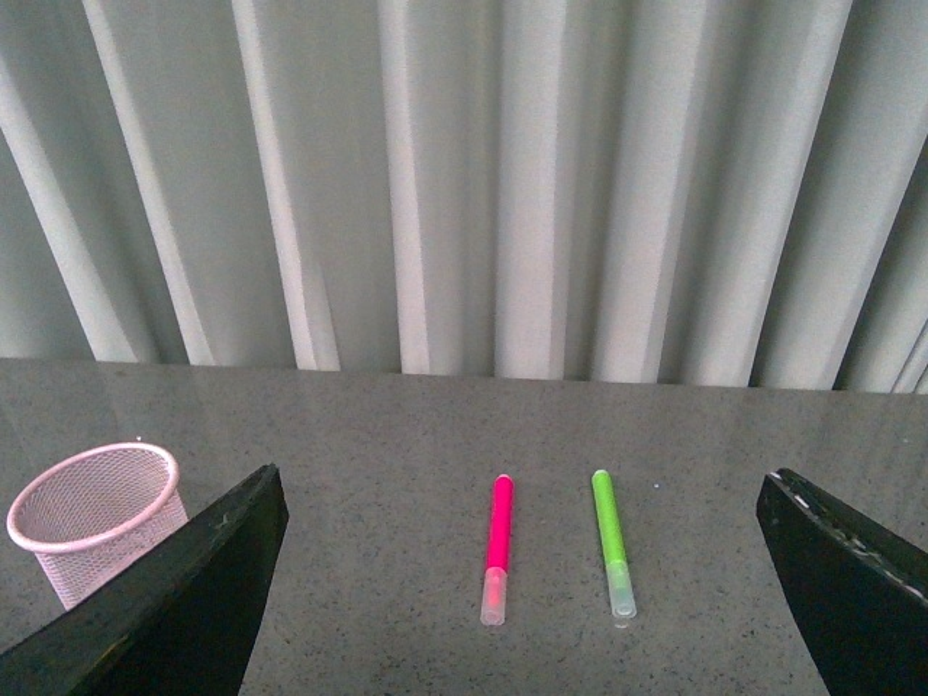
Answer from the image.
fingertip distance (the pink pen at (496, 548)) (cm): 34
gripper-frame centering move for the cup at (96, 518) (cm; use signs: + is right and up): (-25, -21)
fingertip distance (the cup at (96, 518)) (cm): 38
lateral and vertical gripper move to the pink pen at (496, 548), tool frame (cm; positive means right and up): (1, -26)
